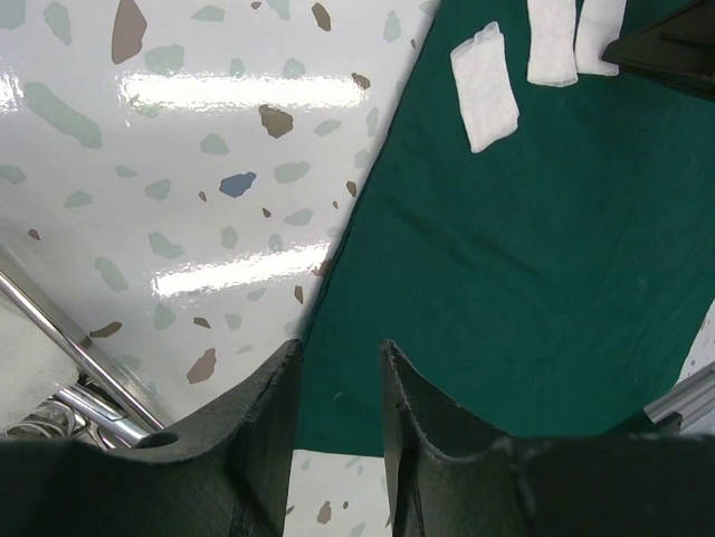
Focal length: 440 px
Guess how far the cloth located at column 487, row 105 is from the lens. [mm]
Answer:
Somewhere near 291 mm.
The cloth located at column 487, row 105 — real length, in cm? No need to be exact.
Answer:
It's 7 cm long.
